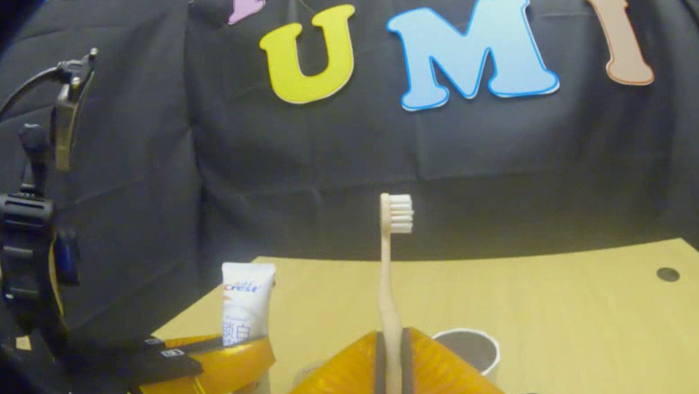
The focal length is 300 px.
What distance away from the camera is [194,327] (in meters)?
0.390

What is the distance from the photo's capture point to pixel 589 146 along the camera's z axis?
434 millimetres

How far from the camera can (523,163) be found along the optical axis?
1.689ft

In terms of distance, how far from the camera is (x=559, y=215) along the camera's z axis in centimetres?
49.7

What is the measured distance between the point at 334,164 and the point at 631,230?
2.446ft

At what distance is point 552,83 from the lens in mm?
439

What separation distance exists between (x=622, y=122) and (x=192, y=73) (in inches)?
52.34

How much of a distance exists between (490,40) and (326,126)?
1.505ft

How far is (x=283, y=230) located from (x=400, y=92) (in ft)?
1.873

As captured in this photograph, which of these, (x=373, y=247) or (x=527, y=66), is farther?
(x=373, y=247)

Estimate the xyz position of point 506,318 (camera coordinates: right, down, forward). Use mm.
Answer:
(214, 184, 331)

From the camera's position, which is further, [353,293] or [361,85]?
[361,85]

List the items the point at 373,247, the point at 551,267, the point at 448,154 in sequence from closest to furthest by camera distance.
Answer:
the point at 551,267 < the point at 448,154 < the point at 373,247

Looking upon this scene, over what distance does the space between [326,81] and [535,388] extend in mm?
797

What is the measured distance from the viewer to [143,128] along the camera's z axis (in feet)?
3.046

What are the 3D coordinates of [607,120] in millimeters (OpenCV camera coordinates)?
(493, -196, 399)

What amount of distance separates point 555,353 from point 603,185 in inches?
16.86

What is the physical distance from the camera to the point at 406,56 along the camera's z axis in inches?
23.53

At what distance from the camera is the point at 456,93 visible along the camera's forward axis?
1.838 ft

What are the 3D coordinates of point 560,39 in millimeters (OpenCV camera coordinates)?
(398, -380, 397)

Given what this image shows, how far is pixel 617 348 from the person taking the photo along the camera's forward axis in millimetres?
180

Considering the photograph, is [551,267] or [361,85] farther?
[361,85]

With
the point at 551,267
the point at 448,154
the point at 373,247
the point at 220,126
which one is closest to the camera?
the point at 551,267
